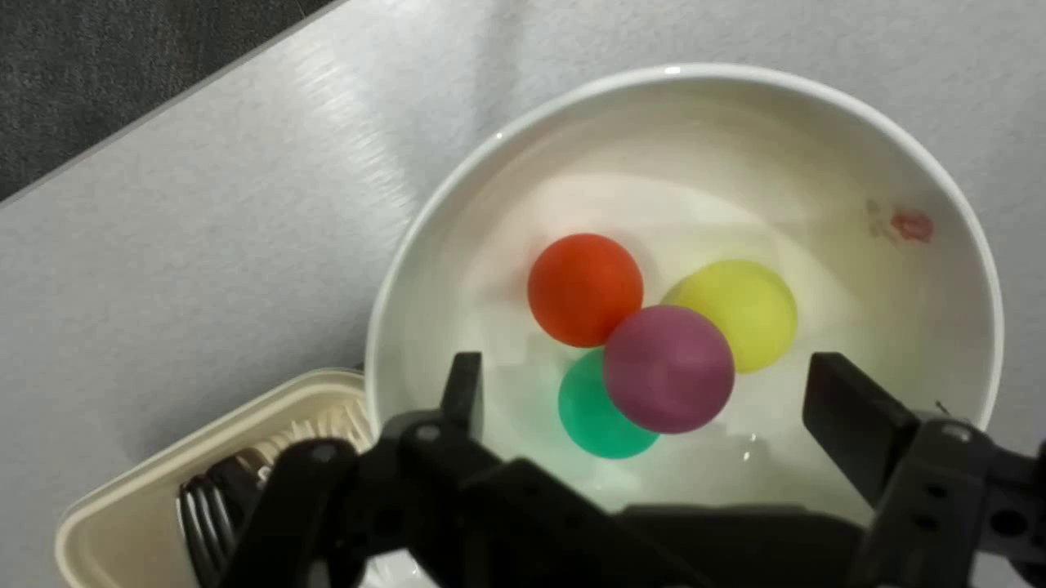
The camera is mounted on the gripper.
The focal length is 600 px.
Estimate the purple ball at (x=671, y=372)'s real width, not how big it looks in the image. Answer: Just about 4.0 centimetres.
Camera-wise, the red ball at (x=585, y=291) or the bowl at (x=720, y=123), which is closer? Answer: I'd say the bowl.
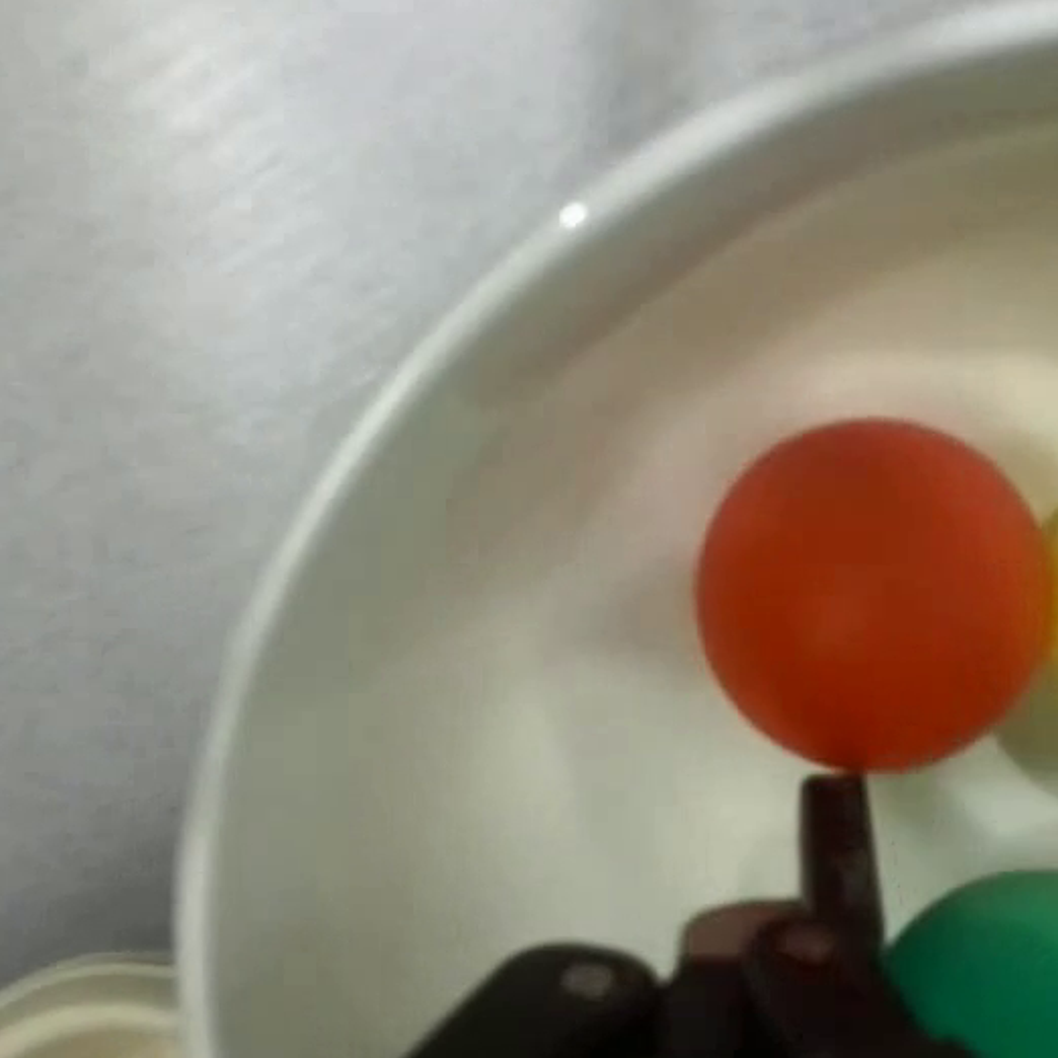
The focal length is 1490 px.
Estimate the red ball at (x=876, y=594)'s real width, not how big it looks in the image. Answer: Just about 4.1 centimetres.
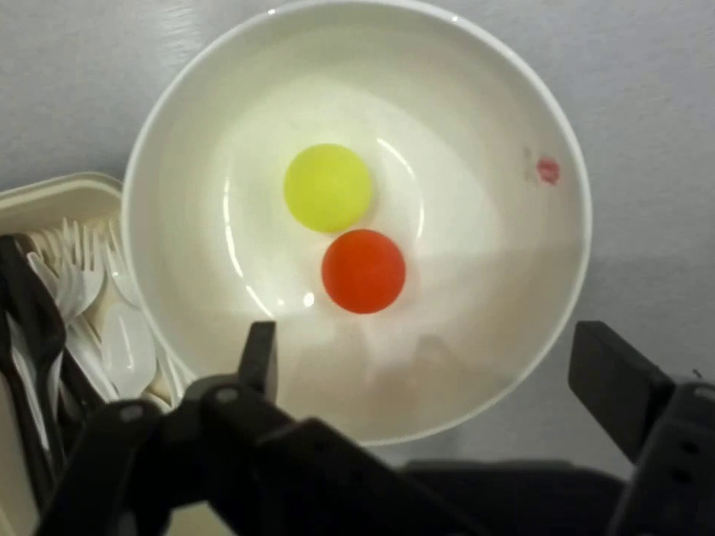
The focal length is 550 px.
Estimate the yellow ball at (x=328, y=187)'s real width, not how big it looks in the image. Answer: Just about 4.3 centimetres.
